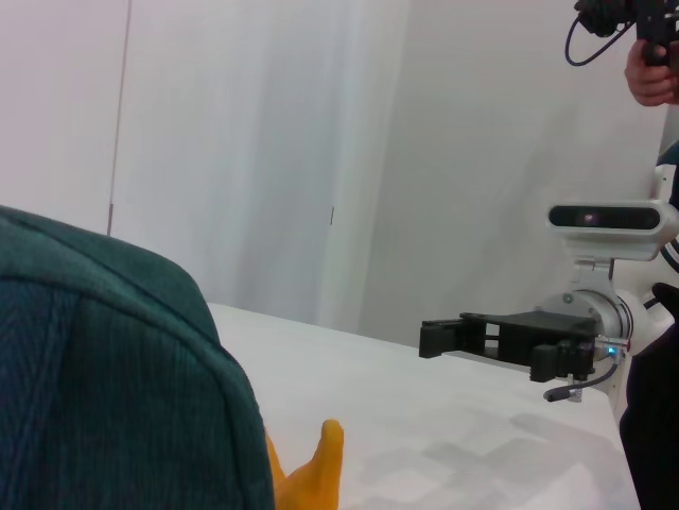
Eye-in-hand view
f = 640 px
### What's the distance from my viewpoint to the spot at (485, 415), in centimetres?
68.7 centimetres

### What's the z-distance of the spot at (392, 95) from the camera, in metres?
1.559 metres

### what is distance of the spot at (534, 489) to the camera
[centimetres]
52.8 centimetres

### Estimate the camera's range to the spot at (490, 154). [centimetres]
157.0 centimetres

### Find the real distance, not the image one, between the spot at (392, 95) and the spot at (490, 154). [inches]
11.0 inches

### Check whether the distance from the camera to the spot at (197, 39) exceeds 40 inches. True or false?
False

